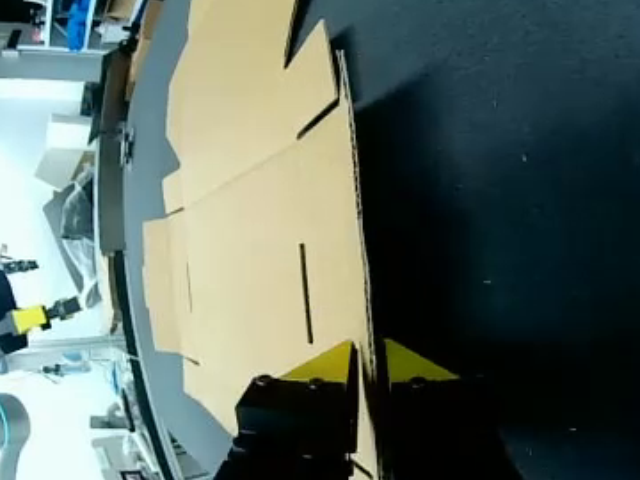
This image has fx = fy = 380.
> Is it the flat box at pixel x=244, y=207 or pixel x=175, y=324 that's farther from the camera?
pixel x=175, y=324
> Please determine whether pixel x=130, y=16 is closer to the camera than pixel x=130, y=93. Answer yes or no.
No.
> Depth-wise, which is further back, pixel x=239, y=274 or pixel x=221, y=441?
pixel x=221, y=441
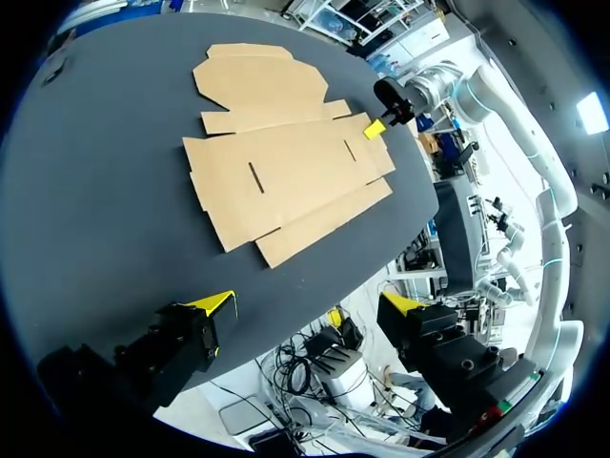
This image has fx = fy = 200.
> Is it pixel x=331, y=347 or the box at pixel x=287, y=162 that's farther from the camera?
pixel x=331, y=347
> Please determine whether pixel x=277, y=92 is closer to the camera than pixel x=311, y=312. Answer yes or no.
No.
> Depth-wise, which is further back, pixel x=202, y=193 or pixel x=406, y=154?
pixel x=406, y=154
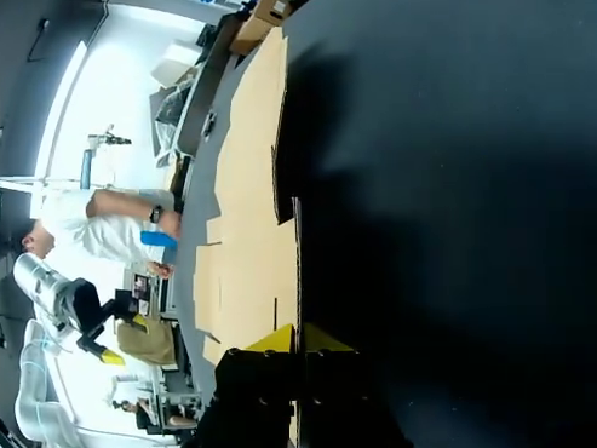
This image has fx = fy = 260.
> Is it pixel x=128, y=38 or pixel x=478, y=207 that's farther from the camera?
pixel x=128, y=38
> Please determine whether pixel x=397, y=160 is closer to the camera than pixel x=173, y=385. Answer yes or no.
Yes.
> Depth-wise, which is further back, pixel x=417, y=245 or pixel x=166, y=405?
pixel x=166, y=405
